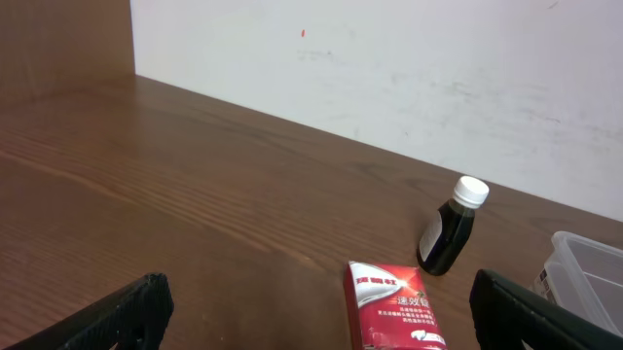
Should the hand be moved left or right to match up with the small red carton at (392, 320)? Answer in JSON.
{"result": "right"}

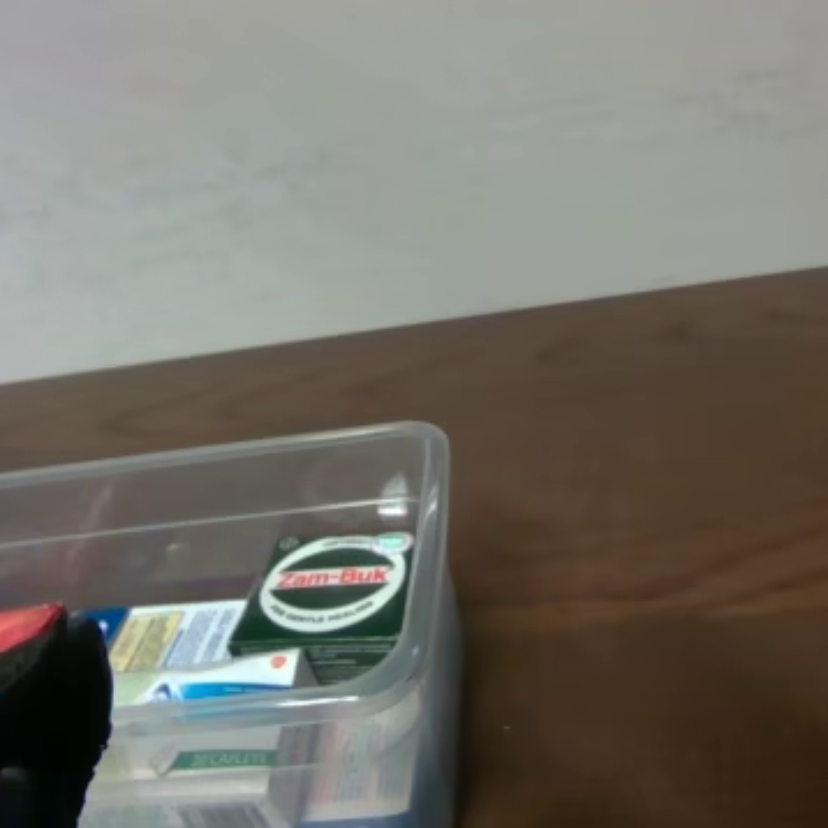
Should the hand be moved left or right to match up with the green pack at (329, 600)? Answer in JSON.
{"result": "left"}

